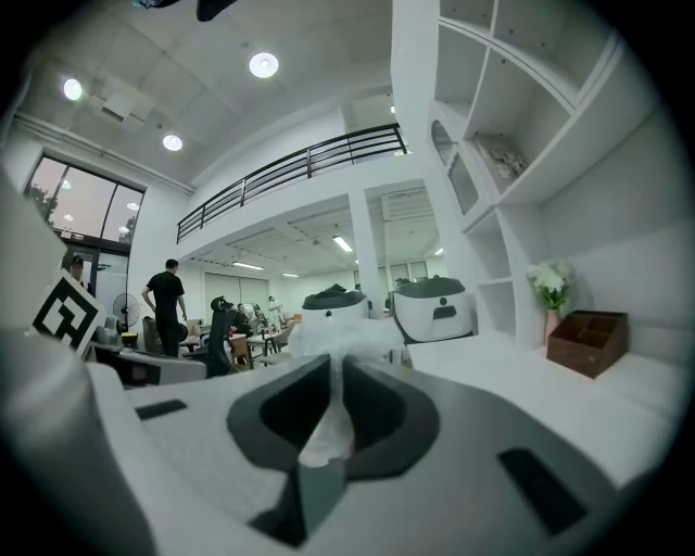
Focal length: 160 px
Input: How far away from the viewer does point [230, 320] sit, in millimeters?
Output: 1481 millimeters.
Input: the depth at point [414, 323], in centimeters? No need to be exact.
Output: 102 centimeters.
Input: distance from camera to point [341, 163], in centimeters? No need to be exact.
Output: 230 centimeters.
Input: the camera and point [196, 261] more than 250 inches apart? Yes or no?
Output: No.
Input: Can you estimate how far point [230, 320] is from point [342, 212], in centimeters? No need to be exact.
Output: 244 centimeters.
